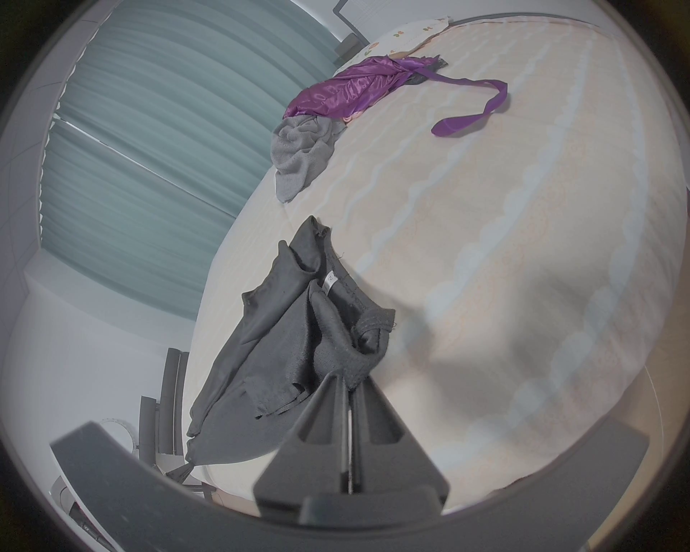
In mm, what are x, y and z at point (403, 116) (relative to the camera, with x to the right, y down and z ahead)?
(89, -245, 224)

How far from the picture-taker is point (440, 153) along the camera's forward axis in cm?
15.0

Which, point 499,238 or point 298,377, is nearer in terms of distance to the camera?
point 499,238

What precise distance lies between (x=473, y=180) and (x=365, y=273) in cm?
11.8

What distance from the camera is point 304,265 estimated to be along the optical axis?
0.683 ft

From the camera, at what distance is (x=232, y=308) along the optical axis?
1.312 ft

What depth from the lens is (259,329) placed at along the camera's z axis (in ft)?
0.748

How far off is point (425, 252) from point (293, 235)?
0.756 feet

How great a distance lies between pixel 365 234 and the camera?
0.180 metres

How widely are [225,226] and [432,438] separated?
1.934 m

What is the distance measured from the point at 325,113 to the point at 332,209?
30.5 centimetres

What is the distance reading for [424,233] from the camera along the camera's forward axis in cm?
13.5

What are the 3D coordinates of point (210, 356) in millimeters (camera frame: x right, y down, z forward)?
(-372, 222, 423)

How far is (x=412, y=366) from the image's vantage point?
0.104 metres

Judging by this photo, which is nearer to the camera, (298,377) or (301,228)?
(298,377)

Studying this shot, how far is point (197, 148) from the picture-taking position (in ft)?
3.364

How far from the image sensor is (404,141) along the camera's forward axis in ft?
0.646

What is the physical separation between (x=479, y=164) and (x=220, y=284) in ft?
2.646

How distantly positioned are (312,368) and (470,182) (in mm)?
195

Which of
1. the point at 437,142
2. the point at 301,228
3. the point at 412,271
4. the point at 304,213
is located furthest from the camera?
the point at 304,213

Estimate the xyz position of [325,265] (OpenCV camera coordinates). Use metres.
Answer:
(-0.020, -0.011, 0.189)

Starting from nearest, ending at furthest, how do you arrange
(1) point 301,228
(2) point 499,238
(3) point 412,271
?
(2) point 499,238, (3) point 412,271, (1) point 301,228

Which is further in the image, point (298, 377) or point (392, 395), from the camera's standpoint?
point (298, 377)
